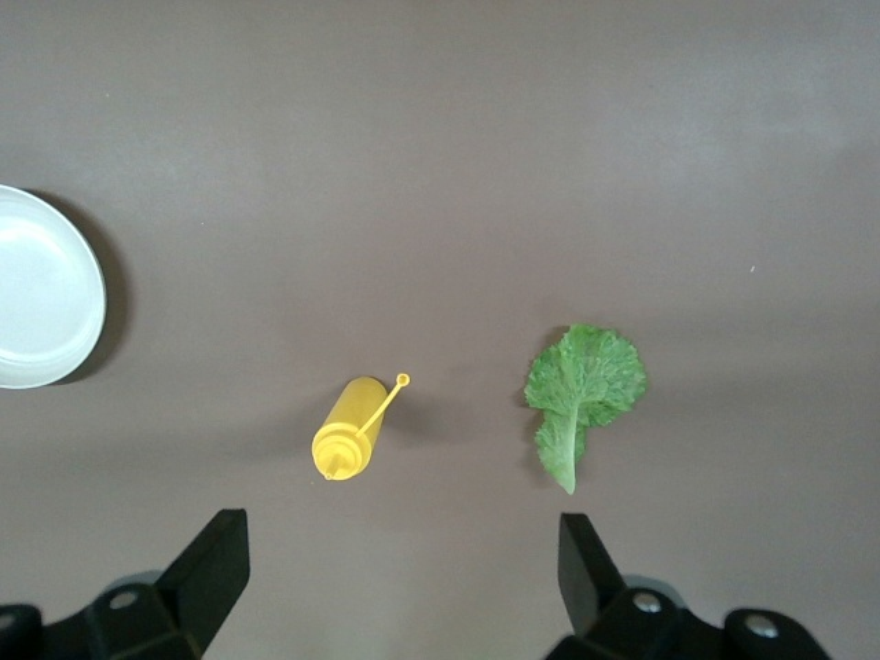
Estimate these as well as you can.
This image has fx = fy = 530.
Tell me where the green lettuce leaf is, measured from the fingertips: x, y, z in m, camera axes x right, y down, z forward.
(0.157, -0.013, 0.375)
Could you estimate the x, y, z coordinates of the yellow squeeze bottle relative to the camera? I'd like them in m, and the axes are x right, y down, z forward.
(-0.077, 0.086, 0.414)
